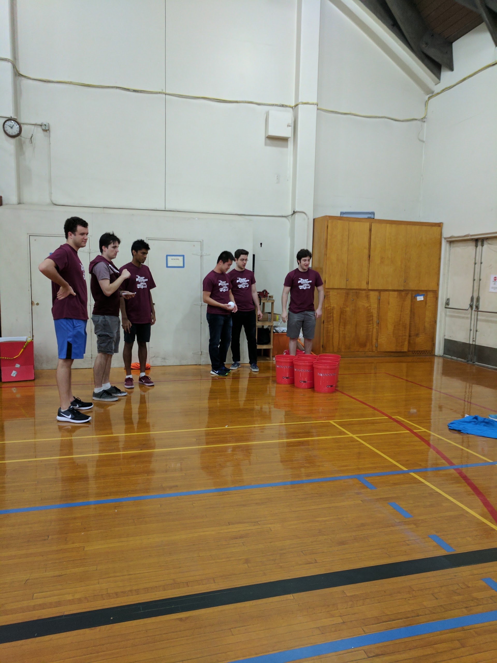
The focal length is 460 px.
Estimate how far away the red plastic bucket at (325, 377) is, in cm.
530.1
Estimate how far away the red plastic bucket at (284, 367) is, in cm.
564.8
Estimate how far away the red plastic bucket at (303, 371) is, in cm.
546.9
